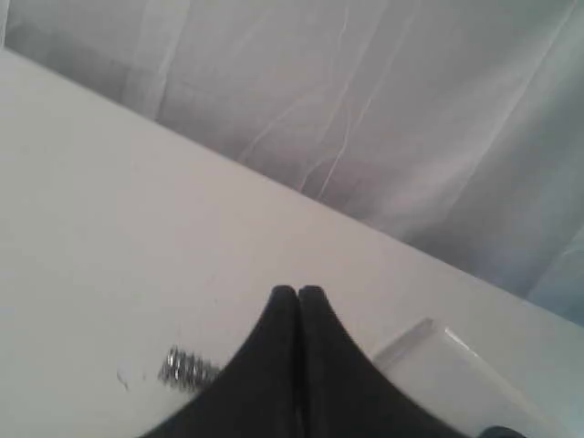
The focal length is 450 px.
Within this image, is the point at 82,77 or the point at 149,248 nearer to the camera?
the point at 149,248

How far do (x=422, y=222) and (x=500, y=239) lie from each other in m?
0.144

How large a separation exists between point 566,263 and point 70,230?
815mm

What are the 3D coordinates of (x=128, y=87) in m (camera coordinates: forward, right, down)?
(0.712, -0.255, -0.176)

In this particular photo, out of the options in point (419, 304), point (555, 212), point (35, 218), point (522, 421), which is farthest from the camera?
point (555, 212)

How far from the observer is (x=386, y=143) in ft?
2.418

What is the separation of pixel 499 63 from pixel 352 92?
0.709 feet

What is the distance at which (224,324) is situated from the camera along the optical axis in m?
0.414

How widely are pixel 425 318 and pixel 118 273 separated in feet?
1.310

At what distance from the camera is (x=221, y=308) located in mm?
427

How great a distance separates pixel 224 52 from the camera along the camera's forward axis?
67.9 cm

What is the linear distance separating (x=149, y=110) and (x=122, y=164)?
7.83 inches

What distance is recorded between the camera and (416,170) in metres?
0.756

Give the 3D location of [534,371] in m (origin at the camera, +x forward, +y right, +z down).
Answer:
(0.616, 0.331, 0.235)

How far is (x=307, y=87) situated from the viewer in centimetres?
69.9

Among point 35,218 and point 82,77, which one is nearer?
point 35,218

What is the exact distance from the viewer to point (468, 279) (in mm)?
792

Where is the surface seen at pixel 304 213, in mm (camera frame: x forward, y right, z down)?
(696, 22, 22)

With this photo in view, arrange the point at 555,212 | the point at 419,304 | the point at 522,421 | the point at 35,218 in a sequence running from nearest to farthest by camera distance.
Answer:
1. the point at 35,218
2. the point at 522,421
3. the point at 419,304
4. the point at 555,212

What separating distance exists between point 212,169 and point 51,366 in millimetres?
400

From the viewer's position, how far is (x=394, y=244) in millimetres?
767

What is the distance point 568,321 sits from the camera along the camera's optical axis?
33.97 inches

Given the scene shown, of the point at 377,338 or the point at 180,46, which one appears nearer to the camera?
the point at 377,338
